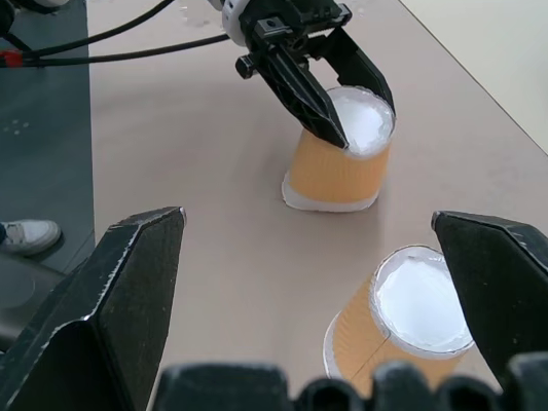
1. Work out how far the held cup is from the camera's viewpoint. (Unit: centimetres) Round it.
About 26 centimetres.
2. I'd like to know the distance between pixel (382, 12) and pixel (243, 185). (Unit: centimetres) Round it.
About 36 centimetres.
